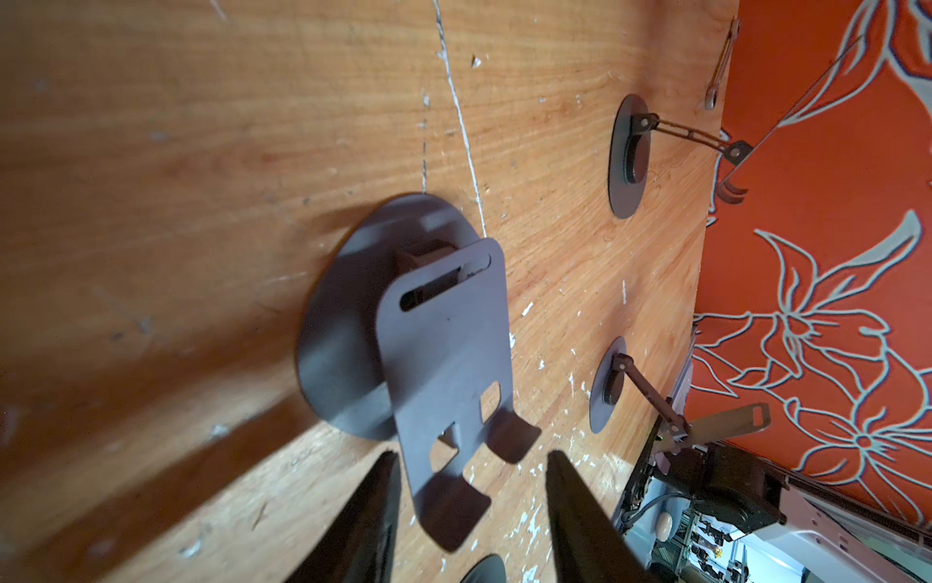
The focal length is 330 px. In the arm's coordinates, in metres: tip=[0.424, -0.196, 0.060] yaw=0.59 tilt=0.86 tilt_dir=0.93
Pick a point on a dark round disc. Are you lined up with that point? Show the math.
Dark round disc: at (344, 387)
Going straight down, the gripper lands at: (431, 438)
Offset right in the image ≈ -0.018 m
Offset up in the image ≈ 0.017 m
Image right, in the arm's axes = (cos(yaw), sin(yaw)) = (cos(0.59), sin(0.59)) = (0.831, 0.556)
Image up, in the arm's axes = (-sin(yaw), cos(yaw)) = (-0.556, 0.831)
Move = offset right × image right + offset up × image up = -0.018 × (0.831, 0.556) + 0.017 × (-0.556, 0.831) = (-0.024, 0.004) m
Target = tip + move = (0.424, -0.196) + (-0.024, 0.004) = (0.400, -0.192) m
Distance to move = √((-0.024)² + 0.004²) = 0.024 m
Lined up (within 0.02 m)? 0.024 ≥ 0.02, so no
